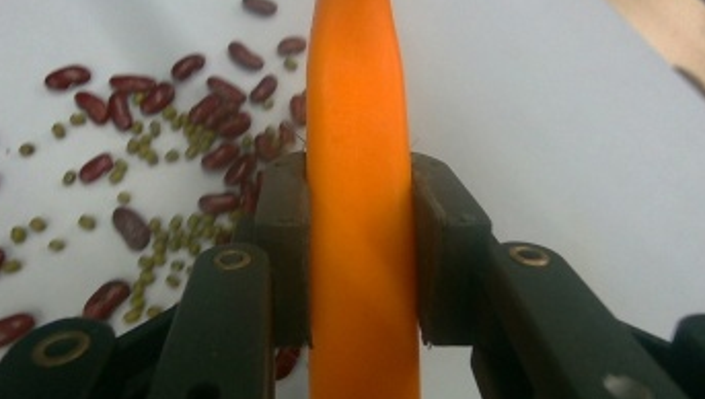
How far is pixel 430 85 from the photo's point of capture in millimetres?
213

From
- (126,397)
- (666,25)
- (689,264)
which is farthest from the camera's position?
(666,25)

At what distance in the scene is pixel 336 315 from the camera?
0.264 feet

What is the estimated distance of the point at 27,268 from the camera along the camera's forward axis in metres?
0.144

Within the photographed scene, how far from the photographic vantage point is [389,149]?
8.0cm

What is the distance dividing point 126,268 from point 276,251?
105 mm

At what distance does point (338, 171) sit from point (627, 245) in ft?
0.636

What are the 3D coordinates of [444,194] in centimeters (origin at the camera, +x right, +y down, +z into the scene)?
(1.7, -0.1, 8.2)

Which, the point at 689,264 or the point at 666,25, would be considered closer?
the point at 689,264

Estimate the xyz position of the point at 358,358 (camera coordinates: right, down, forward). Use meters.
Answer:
(0.001, 0.028, 0.079)

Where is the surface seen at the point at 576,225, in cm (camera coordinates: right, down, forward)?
(10.3, 1.2, 21.4)

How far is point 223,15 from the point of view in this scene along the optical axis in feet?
0.632

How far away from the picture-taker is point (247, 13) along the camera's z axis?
0.196m

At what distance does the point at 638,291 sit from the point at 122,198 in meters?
0.225

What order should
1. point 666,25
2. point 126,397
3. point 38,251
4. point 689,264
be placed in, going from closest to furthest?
point 126,397 < point 38,251 < point 689,264 < point 666,25

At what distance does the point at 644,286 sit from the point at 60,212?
248mm

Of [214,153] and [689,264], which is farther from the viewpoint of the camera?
[689,264]

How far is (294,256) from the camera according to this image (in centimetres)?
7.3

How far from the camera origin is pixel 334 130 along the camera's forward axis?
0.079m

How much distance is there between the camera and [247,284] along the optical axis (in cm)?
6.5

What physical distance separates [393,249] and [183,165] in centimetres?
11.6

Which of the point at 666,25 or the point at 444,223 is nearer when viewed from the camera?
the point at 444,223

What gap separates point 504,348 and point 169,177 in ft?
0.450
